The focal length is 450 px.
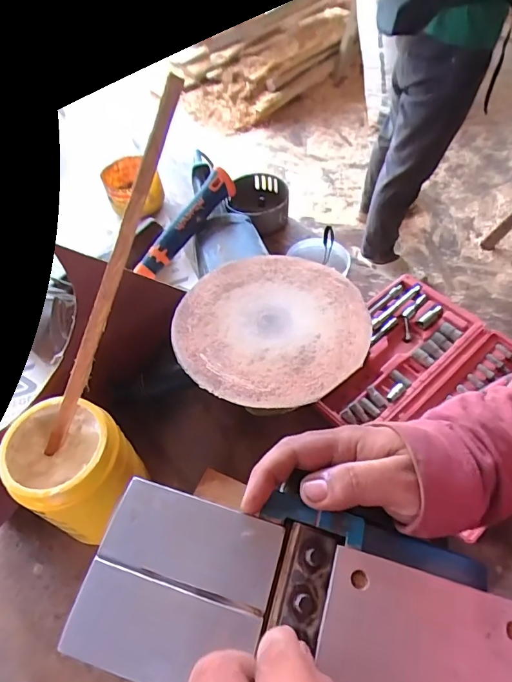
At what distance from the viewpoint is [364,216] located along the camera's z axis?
6.019 ft

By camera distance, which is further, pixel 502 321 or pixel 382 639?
pixel 502 321

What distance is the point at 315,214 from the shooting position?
6.301ft

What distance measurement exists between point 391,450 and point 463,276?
5.098 feet

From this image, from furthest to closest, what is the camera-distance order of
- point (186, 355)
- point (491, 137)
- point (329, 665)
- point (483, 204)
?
point (491, 137), point (483, 204), point (186, 355), point (329, 665)

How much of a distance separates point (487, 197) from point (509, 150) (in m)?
0.369

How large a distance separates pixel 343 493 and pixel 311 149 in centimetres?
221.3

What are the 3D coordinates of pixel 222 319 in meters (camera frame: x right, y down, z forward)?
(-0.031, -0.020, 0.412)

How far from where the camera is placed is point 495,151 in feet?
6.926

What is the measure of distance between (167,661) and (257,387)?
190 millimetres

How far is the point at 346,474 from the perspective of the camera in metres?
0.278

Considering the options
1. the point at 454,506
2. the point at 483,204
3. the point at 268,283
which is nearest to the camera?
the point at 454,506

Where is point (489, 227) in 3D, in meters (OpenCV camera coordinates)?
(0.921, -0.450, 1.761)

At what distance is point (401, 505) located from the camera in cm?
27.3

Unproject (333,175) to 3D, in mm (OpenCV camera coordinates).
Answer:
(361, -768, 2071)

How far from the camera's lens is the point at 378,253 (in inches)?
64.31

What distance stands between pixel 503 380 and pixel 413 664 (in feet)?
1.134

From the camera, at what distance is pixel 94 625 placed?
251mm

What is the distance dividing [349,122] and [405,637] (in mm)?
2478

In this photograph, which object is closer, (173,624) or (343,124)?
(173,624)

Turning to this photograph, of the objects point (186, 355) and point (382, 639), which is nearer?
point (382, 639)

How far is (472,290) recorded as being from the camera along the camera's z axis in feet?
5.364

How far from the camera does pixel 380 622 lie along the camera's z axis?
10.02 inches
